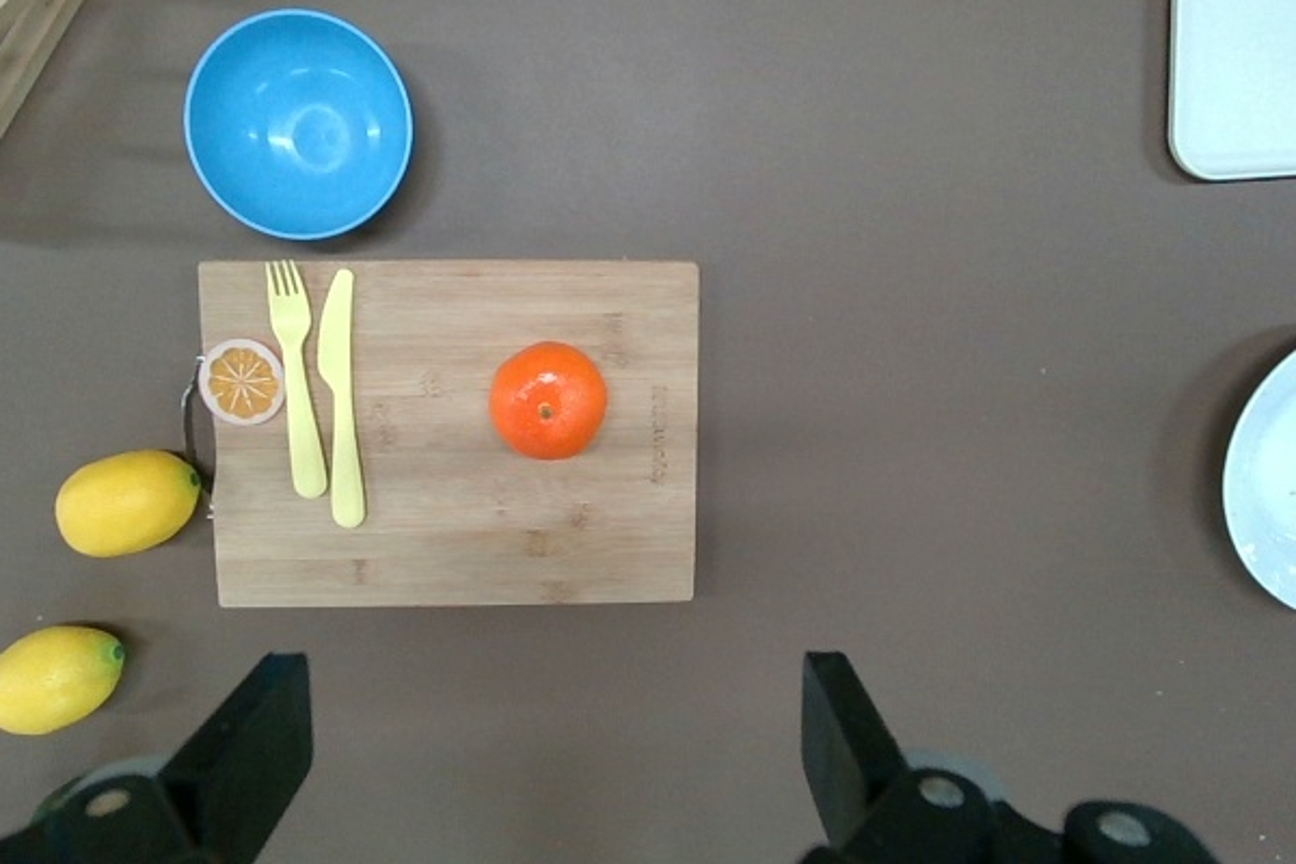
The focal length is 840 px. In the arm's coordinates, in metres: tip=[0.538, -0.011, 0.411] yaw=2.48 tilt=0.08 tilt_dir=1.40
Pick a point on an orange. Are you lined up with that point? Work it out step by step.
Orange: at (549, 398)
Where the gripper would land: (574, 366)
Offset right in the image ≈ -0.016 m
Offset up in the image ≈ -0.018 m
Image right, in the arm's axes = (cos(yaw), sin(yaw)) = (cos(2.48), sin(2.48)) = (-0.789, 0.614)
Image up, in the arm's axes = (-sin(yaw), cos(yaw)) = (-0.614, -0.789)
Move = offset right × image right + offset up × image up = -0.016 × (-0.789, 0.614) + (-0.018) × (-0.614, -0.789) = (0.024, 0.004) m
Target = tip + move = (0.538, -0.011) + (0.024, 0.004) = (0.562, -0.007) m
Distance to move = √(0.024² + 0.004²) = 0.024 m
Lined up (within 0.02 m)? 0.024 ≥ 0.02, so no
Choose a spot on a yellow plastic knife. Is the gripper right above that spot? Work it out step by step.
Yellow plastic knife: at (333, 346)
Where the gripper would land: (574, 366)
Offset right in the image ≈ -0.159 m
Offset up in the image ≈ 0.011 m
Image right, in the arm's axes = (cos(yaw), sin(yaw)) = (cos(2.48), sin(2.48)) = (-0.789, 0.614)
Image up, in the arm's axes = (-sin(yaw), cos(yaw)) = (-0.614, -0.789)
Move = offset right × image right + offset up × image up = -0.159 × (-0.789, 0.614) + 0.011 × (-0.614, -0.789) = (0.119, -0.106) m
Target = tip + move = (0.538, -0.011) + (0.119, -0.106) = (0.657, -0.117) m
Distance to move = √(0.119² + (-0.106)²) = 0.159 m
Lined up (within 0.02 m)? 0.159 ≥ 0.02, so no
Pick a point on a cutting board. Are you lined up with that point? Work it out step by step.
Cutting board: at (471, 523)
Where the gripper would land: (574, 366)
Offset right in the image ≈ -0.075 m
Offset up in the image ≈ -0.115 m
Image right, in the arm's axes = (cos(yaw), sin(yaw)) = (cos(2.48), sin(2.48)) = (-0.789, 0.614)
Image up, in the arm's axes = (-sin(yaw), cos(yaw)) = (-0.614, -0.789)
Move = offset right × image right + offset up × image up = -0.075 × (-0.789, 0.614) + (-0.115) × (-0.614, -0.789) = (0.130, 0.045) m
Target = tip + move = (0.538, -0.011) + (0.130, 0.045) = (0.668, 0.034) m
Distance to move = √(0.130² + 0.045²) = 0.138 m
Lined up (within 0.02 m)? 0.138 ≥ 0.02, so no
